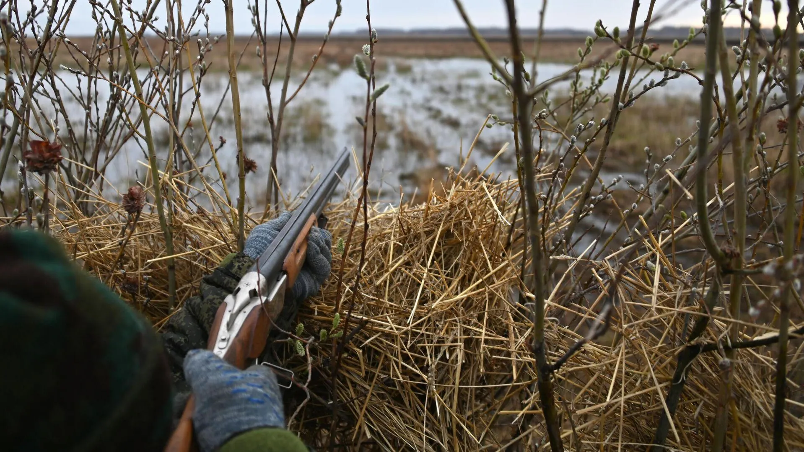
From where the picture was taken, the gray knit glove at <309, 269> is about 97.5 centimetres away.
